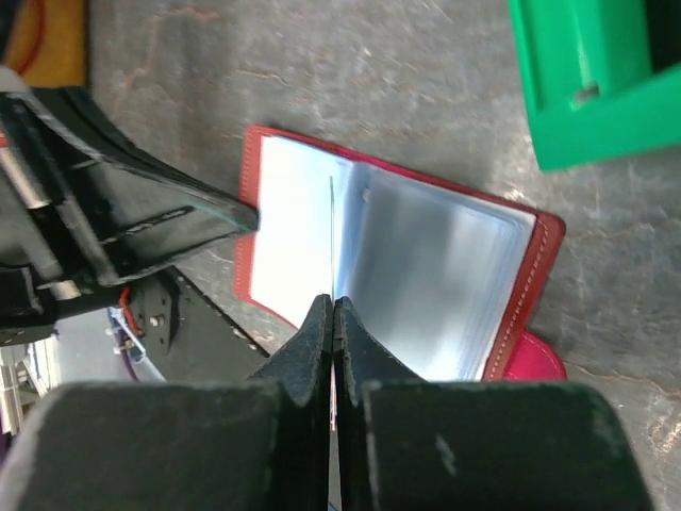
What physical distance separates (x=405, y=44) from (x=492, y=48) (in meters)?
0.04

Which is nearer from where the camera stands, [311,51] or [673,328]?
[673,328]

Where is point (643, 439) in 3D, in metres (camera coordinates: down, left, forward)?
(0.059, -0.098, 0.133)

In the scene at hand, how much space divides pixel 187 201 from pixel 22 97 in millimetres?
83

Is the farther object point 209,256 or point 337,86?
point 209,256

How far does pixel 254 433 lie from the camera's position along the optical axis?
0.106 ft

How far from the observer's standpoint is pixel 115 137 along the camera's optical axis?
22.2cm

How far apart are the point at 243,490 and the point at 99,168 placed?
0.22 m

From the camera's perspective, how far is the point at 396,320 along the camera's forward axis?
0.18 m

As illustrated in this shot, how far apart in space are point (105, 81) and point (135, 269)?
0.733 feet

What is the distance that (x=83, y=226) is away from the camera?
0.20m

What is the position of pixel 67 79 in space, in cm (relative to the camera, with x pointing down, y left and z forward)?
(-15.5, 23.7, 36.1)

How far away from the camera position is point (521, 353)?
5.98 inches

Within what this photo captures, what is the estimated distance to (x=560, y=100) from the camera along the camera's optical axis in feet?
0.30

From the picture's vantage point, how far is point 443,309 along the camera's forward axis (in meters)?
0.17

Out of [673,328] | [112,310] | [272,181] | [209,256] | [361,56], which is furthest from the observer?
[112,310]

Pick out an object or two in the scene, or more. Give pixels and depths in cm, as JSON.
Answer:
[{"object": "open holder", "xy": [426, 277], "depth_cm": 17.1}]

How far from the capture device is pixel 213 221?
22.7 centimetres
